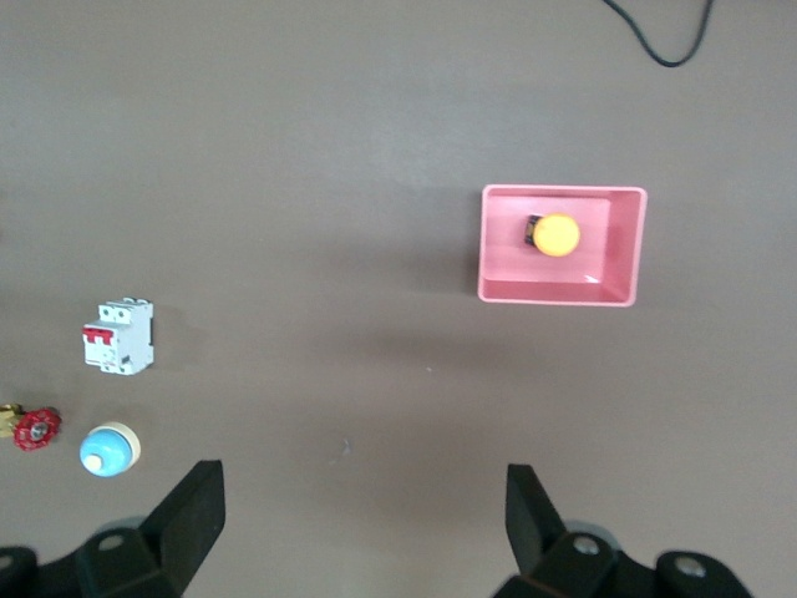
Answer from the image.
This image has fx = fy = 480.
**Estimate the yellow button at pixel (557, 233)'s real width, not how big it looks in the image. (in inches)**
1.6 in

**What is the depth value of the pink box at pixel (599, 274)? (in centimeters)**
51.3 cm

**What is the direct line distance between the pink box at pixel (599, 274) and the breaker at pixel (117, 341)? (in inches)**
20.4 in

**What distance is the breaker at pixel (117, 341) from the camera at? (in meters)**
0.509 m

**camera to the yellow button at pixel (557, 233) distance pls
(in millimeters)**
423 mm

